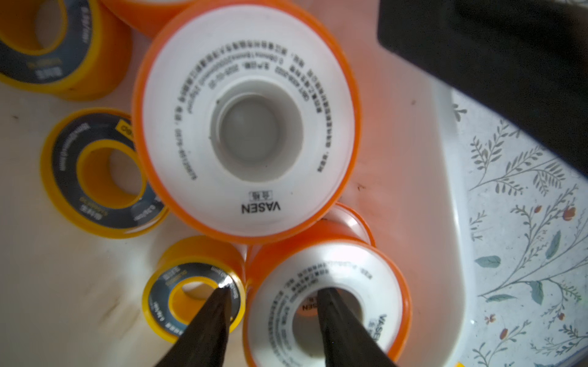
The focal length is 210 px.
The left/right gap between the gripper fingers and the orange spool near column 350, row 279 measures 0.027 metres to the right.
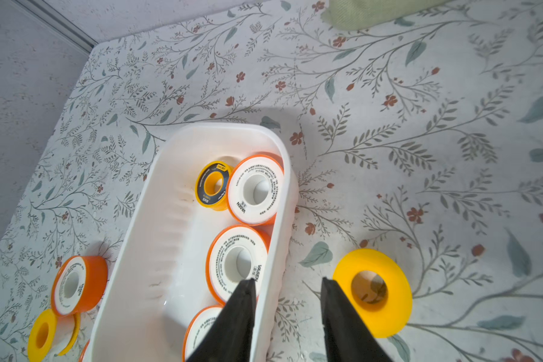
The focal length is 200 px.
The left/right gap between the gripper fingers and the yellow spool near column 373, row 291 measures 0.075 metres to the right.
